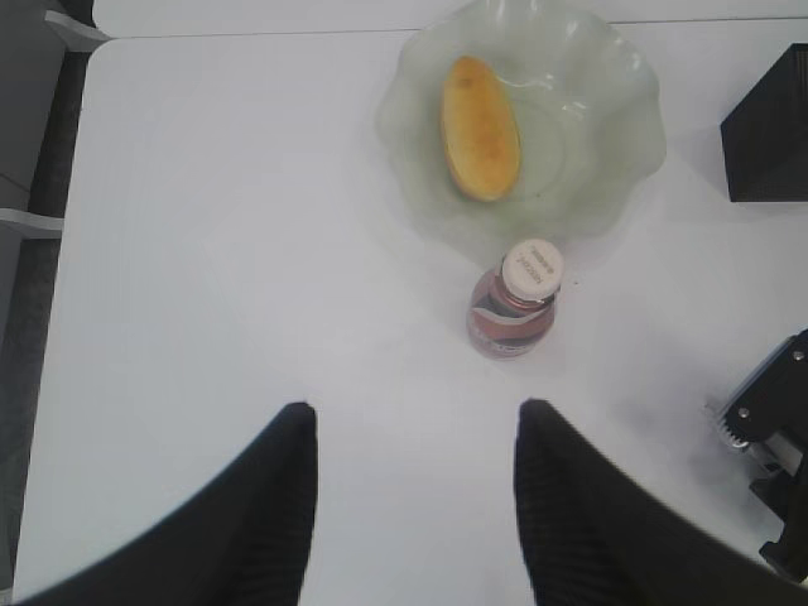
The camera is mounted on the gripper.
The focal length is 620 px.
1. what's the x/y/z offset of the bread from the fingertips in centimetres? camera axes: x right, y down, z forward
[5.2, -14.9, 34.6]
